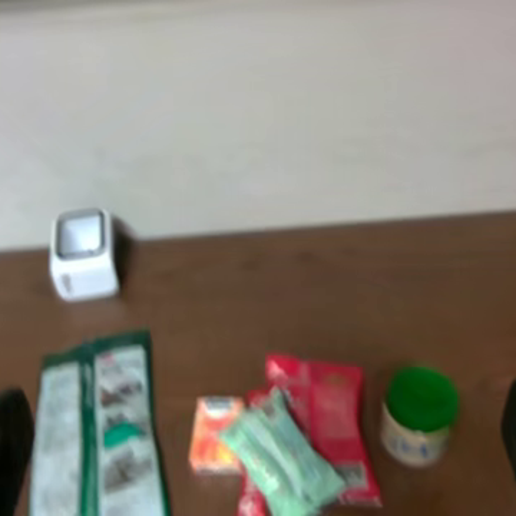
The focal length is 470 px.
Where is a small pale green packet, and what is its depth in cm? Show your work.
Position in the image: (298, 482)
Endpoints: (253, 479), (307, 442)
Span in the image = √((307 − 253)² + (479 − 442)²) = 65 px
Actual span ≈ 6.1 cm
Distance from the camera = focal length × actual span ÷ span in the image = 470 × 6.1 ÷ 65 = 44.1 cm
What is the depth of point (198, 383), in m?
0.573
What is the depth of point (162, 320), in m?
0.660
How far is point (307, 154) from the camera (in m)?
0.721
